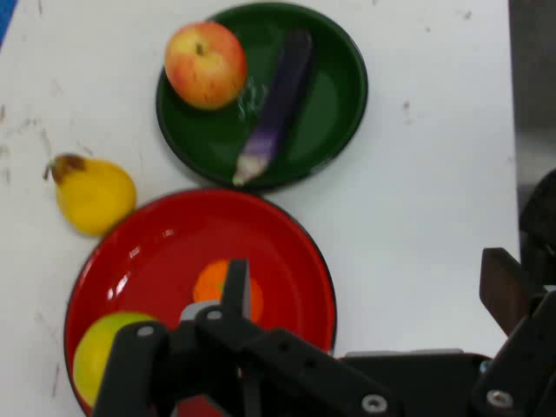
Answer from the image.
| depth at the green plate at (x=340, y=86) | 21.5 in |
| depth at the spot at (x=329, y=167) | 20.7 in |
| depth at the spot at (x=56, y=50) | 24.3 in |
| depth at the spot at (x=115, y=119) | 22.5 in |
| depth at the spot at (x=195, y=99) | 20.7 in |
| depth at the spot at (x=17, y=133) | 22.7 in |
